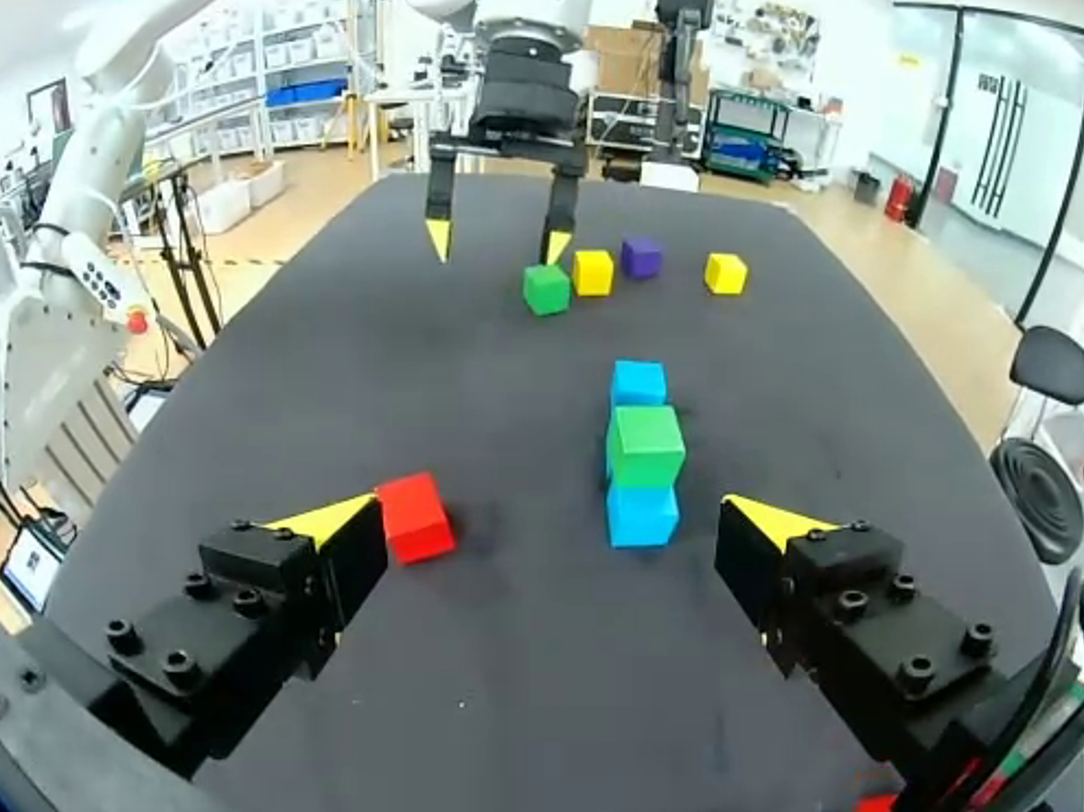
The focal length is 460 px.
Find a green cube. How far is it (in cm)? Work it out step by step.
Pixel: (644, 443)
Edges: (646, 408), (646, 486)
Apparent size = 486 - 408 = 78 px
True size: about 3.8 cm
Distance from the camera = focal length * true size / apparent size = 460 * 3.8 / 78 = 22.4 cm
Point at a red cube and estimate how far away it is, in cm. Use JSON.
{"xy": [414, 519], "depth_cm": 19.2}
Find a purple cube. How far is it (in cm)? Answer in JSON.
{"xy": [638, 248], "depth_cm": 44.4}
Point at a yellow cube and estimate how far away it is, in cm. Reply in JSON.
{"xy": [725, 270], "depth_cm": 43.1}
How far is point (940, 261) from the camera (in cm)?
282.7
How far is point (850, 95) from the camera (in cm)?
364.5
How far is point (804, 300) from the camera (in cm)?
45.1
